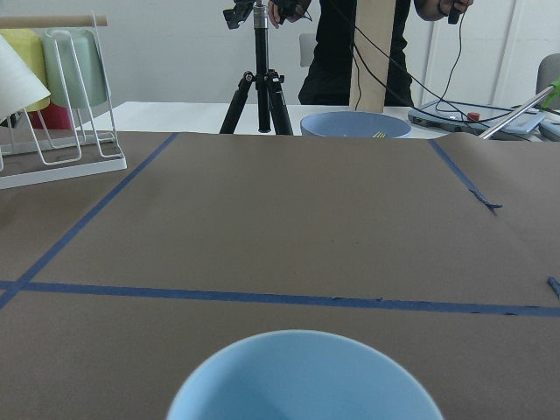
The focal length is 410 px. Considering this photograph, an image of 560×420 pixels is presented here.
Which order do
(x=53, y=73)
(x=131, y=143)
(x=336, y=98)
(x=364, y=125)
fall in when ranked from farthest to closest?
(x=336, y=98), (x=364, y=125), (x=131, y=143), (x=53, y=73)

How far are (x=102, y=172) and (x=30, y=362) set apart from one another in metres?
0.306

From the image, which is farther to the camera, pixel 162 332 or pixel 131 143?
pixel 131 143

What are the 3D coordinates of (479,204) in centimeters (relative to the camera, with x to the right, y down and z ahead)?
(21.2, -0.9, 43.3)

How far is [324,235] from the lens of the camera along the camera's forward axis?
0.373m

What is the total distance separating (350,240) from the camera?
1.203 feet

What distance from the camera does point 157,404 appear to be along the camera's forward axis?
216mm

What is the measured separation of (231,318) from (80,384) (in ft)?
0.312

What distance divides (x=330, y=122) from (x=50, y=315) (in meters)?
0.627

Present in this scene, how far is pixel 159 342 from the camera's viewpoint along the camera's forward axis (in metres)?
0.256

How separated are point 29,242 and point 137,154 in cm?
23.2

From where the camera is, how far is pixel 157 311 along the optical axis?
28.1cm

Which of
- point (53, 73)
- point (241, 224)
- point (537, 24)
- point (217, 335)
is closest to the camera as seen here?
point (217, 335)

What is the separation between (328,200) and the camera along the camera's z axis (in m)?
0.438

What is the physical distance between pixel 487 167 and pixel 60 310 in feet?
1.648

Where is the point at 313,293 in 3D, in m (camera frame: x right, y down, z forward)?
(0.024, 0.060, 0.300)

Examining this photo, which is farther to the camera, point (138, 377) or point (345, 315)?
point (345, 315)

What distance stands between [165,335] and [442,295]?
197 millimetres

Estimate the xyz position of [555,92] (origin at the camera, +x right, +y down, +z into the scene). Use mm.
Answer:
(765, -334, 1127)

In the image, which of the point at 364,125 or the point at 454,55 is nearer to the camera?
the point at 364,125

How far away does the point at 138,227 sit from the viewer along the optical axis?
38.4cm

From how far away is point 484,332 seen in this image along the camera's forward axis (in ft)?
0.870

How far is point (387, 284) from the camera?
0.309 metres
